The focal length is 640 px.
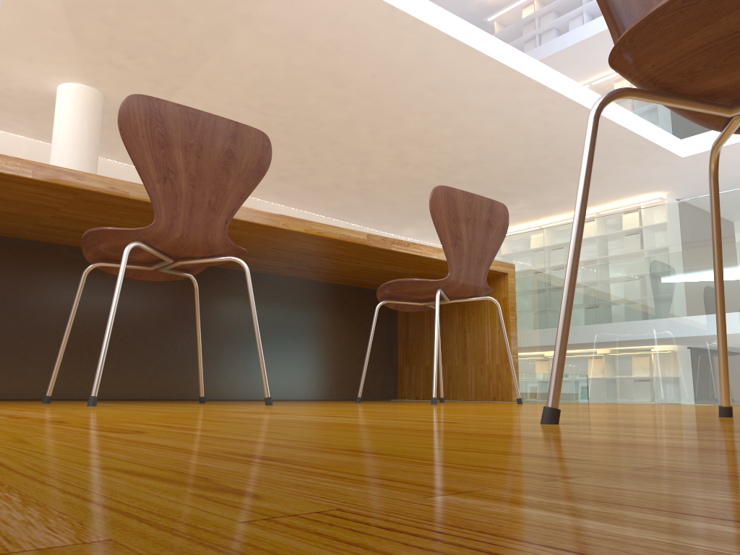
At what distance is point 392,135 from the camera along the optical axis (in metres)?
7.36

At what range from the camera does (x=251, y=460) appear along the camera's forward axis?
259mm

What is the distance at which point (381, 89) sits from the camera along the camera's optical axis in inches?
251

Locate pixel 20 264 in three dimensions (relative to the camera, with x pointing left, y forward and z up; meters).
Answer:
(1.22, 2.24, 0.04)

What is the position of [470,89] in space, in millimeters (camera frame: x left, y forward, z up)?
(-978, 6261, 1839)

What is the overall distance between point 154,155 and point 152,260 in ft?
0.95

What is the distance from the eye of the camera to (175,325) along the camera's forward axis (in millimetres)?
2572

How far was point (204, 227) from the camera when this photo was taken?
153 centimetres

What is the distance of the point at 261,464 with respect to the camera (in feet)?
0.81

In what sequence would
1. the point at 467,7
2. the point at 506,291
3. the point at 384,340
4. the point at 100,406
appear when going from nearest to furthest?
1. the point at 100,406
2. the point at 506,291
3. the point at 384,340
4. the point at 467,7

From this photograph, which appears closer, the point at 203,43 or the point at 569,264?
the point at 569,264

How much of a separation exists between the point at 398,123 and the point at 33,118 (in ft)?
13.1

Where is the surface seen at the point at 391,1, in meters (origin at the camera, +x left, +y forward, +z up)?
(-0.17, 5.10, 2.20)

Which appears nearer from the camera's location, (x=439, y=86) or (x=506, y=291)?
(x=506, y=291)

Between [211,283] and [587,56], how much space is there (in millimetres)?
8038

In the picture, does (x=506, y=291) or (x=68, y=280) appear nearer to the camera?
(x=68, y=280)

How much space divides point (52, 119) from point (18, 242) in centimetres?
552

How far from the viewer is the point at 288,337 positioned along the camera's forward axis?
9.54 feet

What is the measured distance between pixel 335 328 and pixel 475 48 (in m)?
3.55

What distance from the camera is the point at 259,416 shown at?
30.3 inches

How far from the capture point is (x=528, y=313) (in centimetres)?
286

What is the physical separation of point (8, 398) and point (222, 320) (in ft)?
2.75

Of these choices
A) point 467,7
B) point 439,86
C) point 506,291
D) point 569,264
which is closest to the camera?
point 569,264
